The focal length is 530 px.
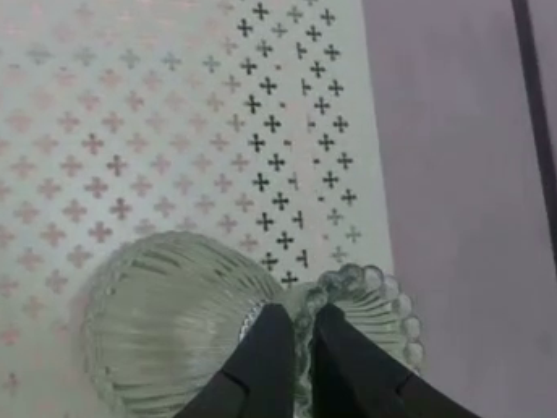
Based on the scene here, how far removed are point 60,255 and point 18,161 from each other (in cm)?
6.2

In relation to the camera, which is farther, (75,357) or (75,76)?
(75,76)

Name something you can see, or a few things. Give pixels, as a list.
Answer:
- clear glass holder (177,342)

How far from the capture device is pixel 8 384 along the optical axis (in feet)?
0.960

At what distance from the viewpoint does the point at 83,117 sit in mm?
335

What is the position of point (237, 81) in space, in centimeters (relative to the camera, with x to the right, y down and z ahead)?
(-2.9, -8.8, 37.3)

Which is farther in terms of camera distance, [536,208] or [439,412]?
[536,208]

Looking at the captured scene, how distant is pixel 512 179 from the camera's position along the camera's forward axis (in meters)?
1.605

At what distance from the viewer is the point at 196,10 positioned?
376 millimetres

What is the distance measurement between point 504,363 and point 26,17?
58.54 inches

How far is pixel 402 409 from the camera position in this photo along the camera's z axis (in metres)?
0.063

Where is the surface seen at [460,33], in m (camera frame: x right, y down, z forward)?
(0.535, -0.516, 1.624)

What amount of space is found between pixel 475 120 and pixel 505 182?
202mm

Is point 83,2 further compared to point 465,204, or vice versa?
point 465,204

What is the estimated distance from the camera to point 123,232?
335 millimetres

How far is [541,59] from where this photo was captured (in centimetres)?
175.0

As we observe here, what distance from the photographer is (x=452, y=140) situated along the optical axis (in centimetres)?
153.5

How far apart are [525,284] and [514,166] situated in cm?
35.1
